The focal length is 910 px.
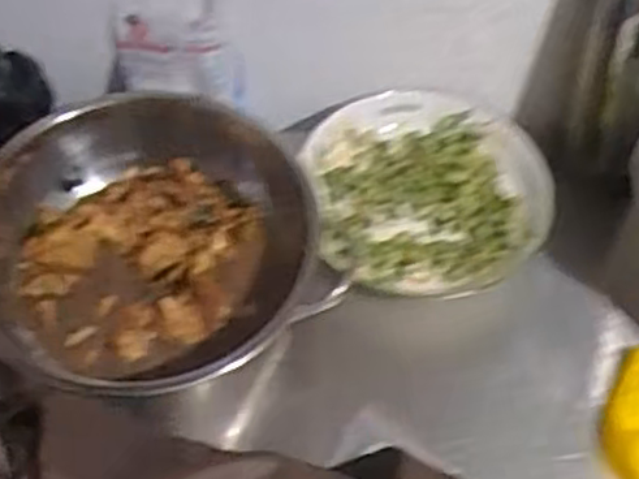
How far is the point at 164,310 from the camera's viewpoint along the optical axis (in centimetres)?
69.6

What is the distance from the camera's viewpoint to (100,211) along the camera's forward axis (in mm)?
762

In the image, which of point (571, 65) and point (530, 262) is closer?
point (530, 262)

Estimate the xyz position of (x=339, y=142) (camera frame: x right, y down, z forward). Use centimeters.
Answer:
(1.7, -8.5, 79.9)

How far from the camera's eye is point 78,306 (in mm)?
710

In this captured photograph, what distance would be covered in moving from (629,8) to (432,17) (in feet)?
0.529

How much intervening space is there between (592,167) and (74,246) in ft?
1.474

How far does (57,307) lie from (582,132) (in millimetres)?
468

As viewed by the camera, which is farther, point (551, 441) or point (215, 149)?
point (215, 149)

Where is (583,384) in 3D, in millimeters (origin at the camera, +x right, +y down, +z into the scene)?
(197, 108, 689)

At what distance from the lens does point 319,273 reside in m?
0.702

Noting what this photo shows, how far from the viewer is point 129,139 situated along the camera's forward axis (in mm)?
768

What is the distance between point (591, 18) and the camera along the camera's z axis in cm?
75.7

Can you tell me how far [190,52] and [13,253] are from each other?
0.220 m

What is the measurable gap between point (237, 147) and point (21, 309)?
0.736 feet

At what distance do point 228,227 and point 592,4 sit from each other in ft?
1.146

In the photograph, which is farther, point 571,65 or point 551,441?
point 571,65

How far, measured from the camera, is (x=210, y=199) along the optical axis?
30.20 inches

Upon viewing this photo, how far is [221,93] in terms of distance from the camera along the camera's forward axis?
766 mm

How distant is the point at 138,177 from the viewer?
2.545 feet

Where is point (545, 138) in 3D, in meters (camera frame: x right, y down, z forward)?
(0.206, -0.092, 0.838)
